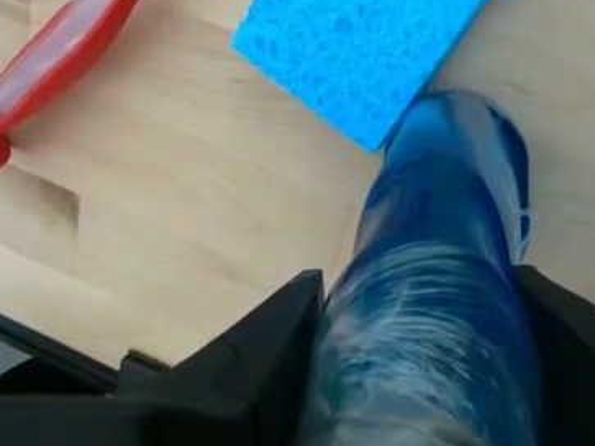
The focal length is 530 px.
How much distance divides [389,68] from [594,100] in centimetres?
6.8

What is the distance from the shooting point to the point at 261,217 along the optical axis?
223 mm

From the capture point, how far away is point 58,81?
0.691 ft

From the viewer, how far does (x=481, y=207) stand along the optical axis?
0.096 m

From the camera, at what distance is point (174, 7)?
0.659 feet

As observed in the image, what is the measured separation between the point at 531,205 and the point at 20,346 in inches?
10.92

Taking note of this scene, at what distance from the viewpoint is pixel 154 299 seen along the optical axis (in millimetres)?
262

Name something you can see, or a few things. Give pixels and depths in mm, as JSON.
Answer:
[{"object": "blue bottle", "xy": [428, 312], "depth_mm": 74}, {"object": "red brush", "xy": [61, 38], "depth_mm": 199}]

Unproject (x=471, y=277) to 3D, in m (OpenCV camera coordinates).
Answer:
(0.026, 0.008, 0.079)

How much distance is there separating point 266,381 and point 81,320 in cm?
24.6

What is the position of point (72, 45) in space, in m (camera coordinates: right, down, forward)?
(-0.081, -0.065, 0.199)

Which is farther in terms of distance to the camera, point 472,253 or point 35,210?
point 35,210

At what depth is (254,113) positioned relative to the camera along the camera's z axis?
0.206 metres

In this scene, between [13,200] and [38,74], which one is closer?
[38,74]

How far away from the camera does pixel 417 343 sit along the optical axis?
0.070m

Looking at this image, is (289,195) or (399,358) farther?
(289,195)

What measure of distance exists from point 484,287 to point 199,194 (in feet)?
0.551

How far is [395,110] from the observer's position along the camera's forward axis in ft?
0.550
